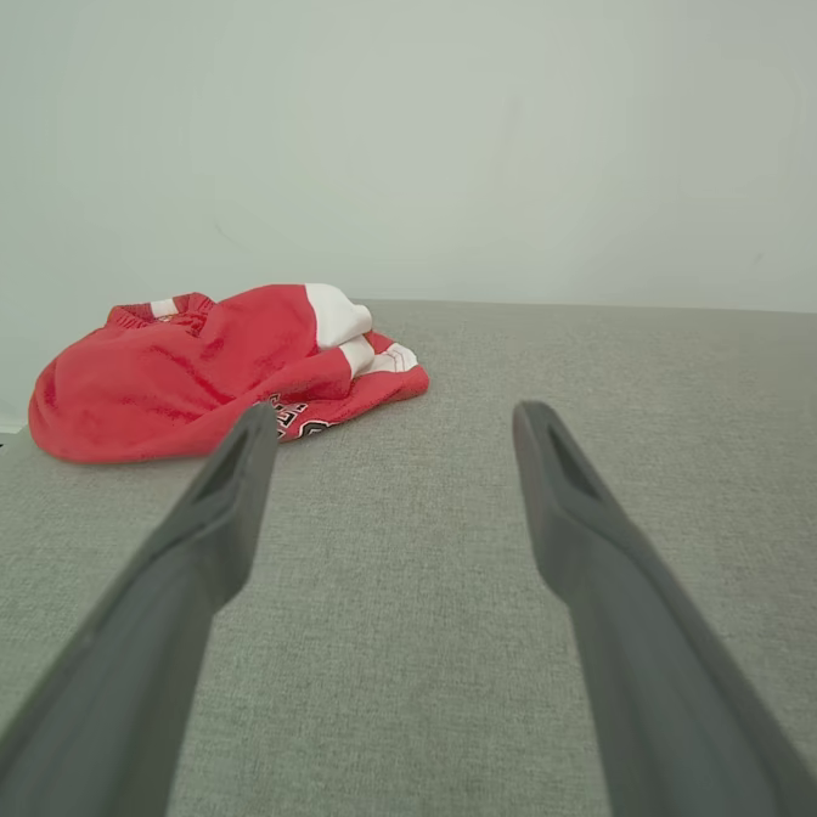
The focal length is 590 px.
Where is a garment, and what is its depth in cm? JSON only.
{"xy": [195, 375], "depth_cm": 34.0}
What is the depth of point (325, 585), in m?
0.247
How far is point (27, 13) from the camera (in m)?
0.573
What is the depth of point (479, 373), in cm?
37.5
